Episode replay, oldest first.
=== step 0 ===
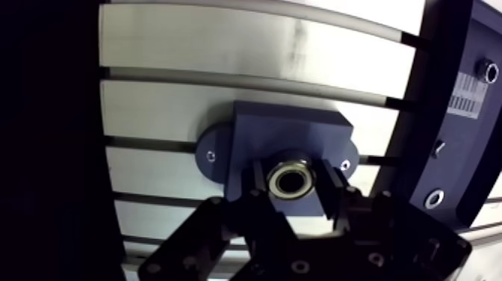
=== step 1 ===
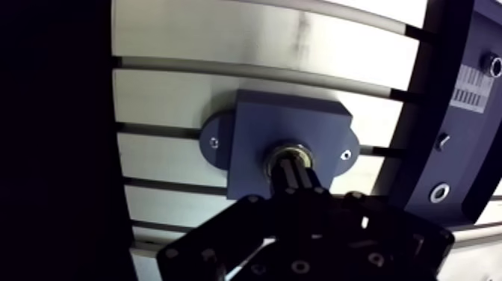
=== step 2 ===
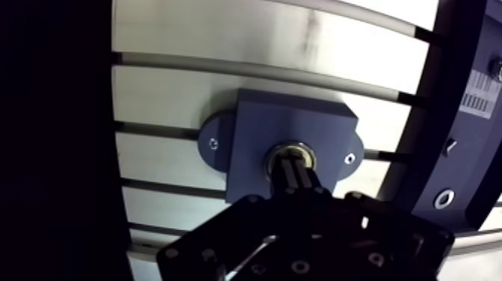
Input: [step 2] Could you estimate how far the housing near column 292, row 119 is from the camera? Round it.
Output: 17 centimeters
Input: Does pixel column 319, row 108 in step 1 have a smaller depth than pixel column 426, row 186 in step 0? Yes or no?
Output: yes
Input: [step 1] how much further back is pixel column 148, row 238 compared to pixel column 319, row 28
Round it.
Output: 9 centimeters
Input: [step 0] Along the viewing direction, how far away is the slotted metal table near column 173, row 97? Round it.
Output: 18 centimeters
